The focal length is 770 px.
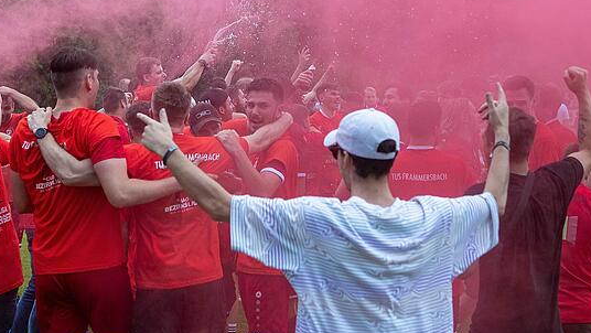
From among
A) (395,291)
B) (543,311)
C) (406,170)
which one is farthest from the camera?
(406,170)

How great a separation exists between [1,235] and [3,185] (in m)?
0.32

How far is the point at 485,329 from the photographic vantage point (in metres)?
4.31

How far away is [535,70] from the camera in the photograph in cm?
754

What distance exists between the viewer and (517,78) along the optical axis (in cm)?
665

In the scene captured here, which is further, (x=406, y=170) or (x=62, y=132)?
(x=406, y=170)

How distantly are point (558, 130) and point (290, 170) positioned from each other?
2716mm

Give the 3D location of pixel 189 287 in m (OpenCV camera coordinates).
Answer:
(-0.64, 0.73, 4.61)

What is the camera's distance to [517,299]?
4.22 meters

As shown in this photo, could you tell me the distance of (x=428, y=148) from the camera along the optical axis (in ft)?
19.4

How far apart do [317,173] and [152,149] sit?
430 centimetres

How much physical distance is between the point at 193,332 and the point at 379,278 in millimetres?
2097

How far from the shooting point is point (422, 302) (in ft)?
9.86

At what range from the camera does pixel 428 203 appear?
3.05 metres

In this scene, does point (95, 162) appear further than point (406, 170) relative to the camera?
No

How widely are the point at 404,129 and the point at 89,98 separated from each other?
3183 mm

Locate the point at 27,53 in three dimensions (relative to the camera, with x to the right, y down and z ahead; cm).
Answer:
(-309, -130, 869)

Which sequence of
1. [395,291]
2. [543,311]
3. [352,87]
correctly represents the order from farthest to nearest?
[352,87] > [543,311] > [395,291]

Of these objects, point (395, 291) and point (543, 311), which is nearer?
point (395, 291)

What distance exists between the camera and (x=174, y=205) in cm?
459

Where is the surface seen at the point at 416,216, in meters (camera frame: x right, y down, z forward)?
(0.46, 0.19, 2.96)

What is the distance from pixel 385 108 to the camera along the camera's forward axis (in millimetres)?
9078

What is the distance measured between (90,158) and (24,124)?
60 centimetres
